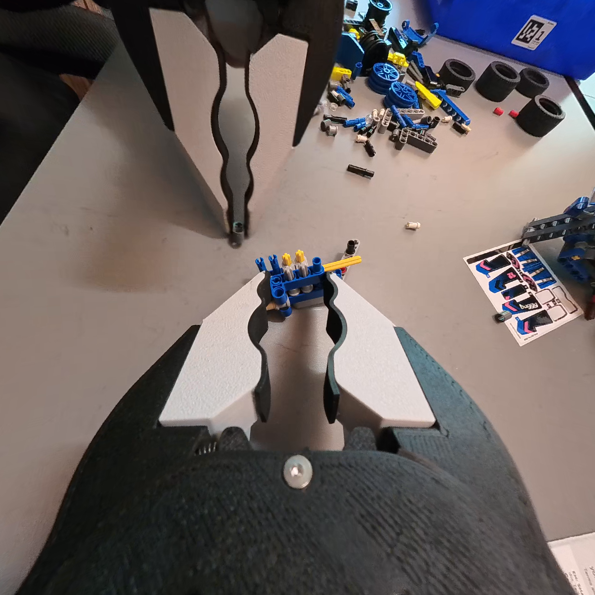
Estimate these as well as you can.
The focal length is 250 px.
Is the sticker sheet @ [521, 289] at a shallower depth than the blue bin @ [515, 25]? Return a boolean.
true
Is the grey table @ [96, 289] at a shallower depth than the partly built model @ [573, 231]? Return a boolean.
true
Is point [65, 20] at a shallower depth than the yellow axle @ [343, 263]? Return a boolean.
false
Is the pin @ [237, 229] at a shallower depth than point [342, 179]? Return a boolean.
true
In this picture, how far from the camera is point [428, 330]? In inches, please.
7.1 in
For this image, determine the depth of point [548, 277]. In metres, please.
0.222 m
